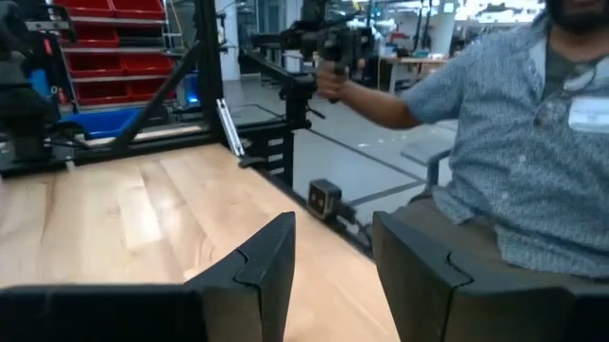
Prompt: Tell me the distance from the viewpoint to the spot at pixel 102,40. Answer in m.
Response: 3.68

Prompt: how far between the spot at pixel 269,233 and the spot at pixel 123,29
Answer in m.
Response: 4.70

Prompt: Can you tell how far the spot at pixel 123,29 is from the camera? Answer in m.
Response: 3.79

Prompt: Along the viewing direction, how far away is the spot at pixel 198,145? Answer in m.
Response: 0.75

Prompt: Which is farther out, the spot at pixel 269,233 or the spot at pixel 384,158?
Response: spot at pixel 384,158

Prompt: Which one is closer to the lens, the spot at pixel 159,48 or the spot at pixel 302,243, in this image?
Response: spot at pixel 302,243

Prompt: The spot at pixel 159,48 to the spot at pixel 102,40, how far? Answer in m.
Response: 0.63

